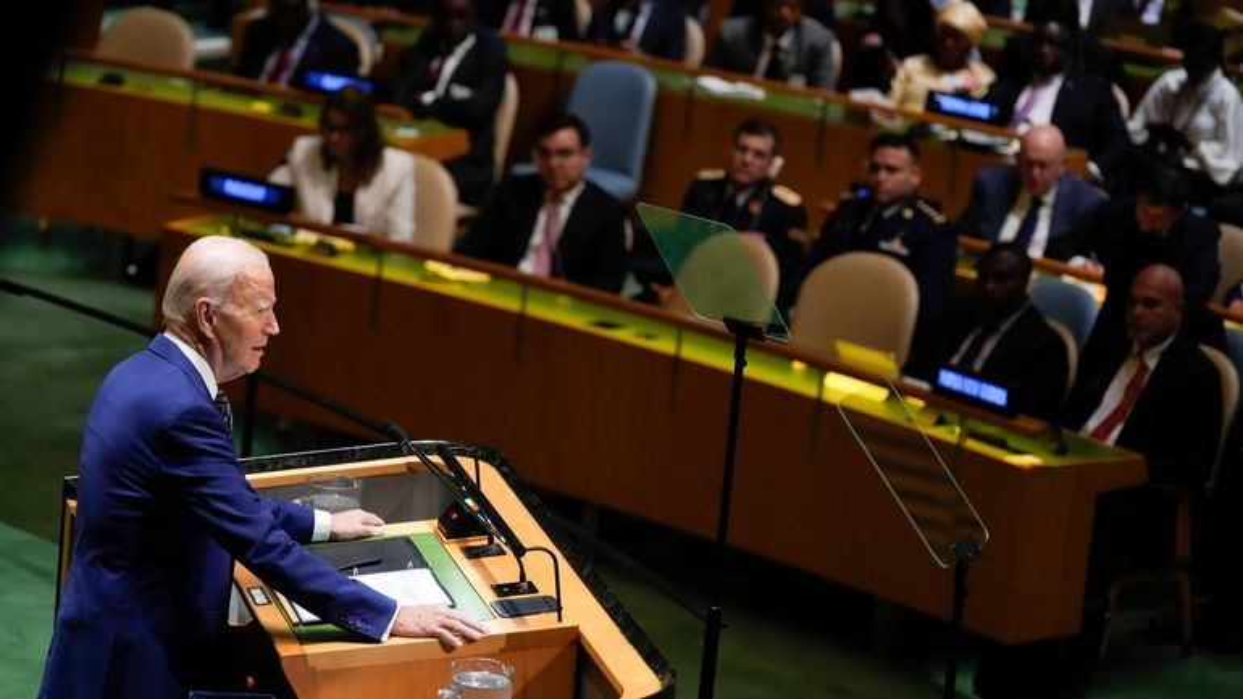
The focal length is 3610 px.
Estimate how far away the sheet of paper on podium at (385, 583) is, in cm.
566.0
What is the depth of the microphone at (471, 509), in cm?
582.8
